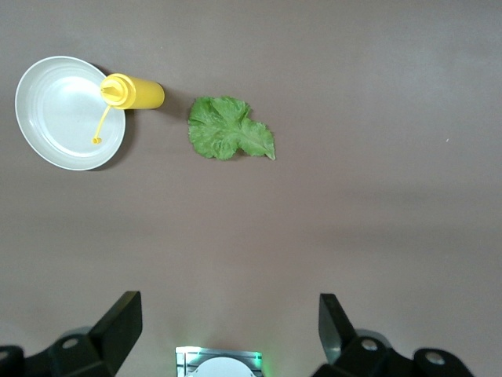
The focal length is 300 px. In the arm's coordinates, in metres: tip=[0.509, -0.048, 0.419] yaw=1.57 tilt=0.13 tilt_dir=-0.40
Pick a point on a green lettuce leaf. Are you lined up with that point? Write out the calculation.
Green lettuce leaf: at (220, 129)
Spot straight below the gripper: (256, 169)
Gap right in the image ≈ -0.063 m
Gap up in the image ≈ 0.074 m
Image right, in the arm's axes = (cos(yaw), sin(yaw)) = (cos(1.57), sin(1.57)) = (0.001, 1.000)
Image up, in the arm's axes = (-sin(yaw), cos(yaw)) = (-1.000, 0.001)
Move = gap right * image right + gap up * image up = -0.063 * (0.001, 1.000) + 0.074 * (-1.000, 0.001) = (-0.074, -0.063) m
New position = tip + move = (0.509, -0.048) + (-0.074, -0.063) = (0.435, -0.111) m
Distance to move = sqrt((-0.074)^2 + (-0.063)^2) = 0.097 m
Lined up (within 0.02 m)? 0.097 >= 0.02, so no
